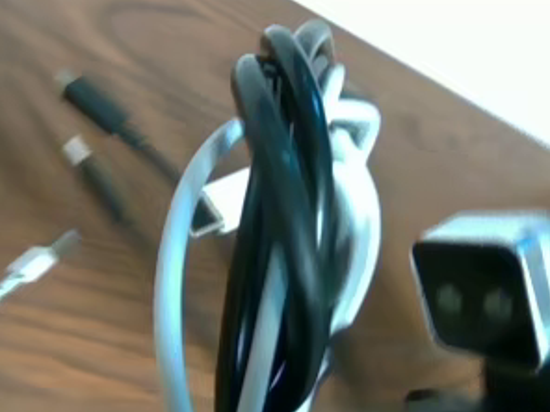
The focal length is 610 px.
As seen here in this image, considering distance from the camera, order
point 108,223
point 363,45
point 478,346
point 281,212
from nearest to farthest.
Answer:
point 281,212
point 478,346
point 108,223
point 363,45

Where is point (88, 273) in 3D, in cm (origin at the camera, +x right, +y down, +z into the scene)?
(-10.7, 3.9, 33.8)

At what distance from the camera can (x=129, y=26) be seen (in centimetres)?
41.5

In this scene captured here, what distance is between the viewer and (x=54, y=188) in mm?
340

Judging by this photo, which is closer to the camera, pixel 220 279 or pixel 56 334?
pixel 56 334

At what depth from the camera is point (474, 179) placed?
683 mm

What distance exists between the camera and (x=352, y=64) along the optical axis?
0.59 meters

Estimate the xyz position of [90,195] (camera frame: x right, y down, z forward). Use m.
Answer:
(-0.110, -0.006, 0.354)

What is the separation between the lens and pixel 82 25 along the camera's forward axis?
0.39 m

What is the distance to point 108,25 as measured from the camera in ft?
1.32

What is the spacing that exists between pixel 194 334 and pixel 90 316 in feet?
0.23

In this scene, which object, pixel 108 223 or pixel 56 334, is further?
pixel 108 223

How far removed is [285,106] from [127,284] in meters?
0.28

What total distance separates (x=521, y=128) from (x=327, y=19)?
1.131 ft

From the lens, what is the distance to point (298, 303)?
0.276ft

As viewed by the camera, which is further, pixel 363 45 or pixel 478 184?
pixel 478 184

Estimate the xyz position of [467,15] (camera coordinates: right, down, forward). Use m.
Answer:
(0.181, -0.179, 0.596)

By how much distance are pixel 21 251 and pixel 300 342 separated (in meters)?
0.27

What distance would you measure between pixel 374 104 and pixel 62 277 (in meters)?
0.36

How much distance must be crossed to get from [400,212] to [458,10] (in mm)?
198

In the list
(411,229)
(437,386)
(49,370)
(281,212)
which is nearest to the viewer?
(281,212)

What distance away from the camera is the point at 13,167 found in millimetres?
327

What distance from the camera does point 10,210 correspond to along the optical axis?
0.32 m
